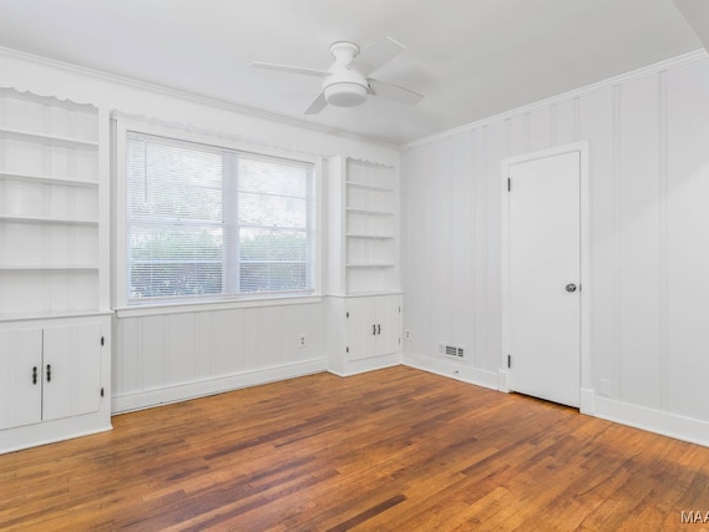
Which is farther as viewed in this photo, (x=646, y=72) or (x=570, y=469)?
(x=646, y=72)

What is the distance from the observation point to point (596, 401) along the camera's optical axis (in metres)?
3.28

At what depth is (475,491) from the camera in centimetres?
220

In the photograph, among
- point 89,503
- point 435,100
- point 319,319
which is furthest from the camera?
point 319,319

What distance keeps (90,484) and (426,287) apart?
140 inches

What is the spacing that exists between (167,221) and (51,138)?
1.01m

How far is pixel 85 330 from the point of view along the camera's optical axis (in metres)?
3.02

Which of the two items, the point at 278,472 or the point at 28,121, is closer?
the point at 278,472

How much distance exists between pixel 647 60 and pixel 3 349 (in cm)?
491

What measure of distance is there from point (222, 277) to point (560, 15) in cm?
342

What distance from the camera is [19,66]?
295 cm

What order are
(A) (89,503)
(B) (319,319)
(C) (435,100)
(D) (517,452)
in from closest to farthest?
(A) (89,503)
(D) (517,452)
(C) (435,100)
(B) (319,319)

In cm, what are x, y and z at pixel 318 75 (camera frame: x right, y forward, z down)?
(-23, 256, -120)

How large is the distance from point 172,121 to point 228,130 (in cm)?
50

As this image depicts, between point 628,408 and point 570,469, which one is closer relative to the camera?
point 570,469

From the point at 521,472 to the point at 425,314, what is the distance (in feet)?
8.29

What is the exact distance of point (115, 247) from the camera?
3419 millimetres

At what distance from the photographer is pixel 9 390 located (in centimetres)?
277

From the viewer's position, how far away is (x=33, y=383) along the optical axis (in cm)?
283

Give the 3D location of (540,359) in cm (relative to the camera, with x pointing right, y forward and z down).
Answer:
(171, 369, 86)

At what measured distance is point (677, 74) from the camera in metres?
2.88

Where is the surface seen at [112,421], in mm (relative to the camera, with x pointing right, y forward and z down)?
(-1895, 3235, 1224)

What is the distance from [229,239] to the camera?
408 cm
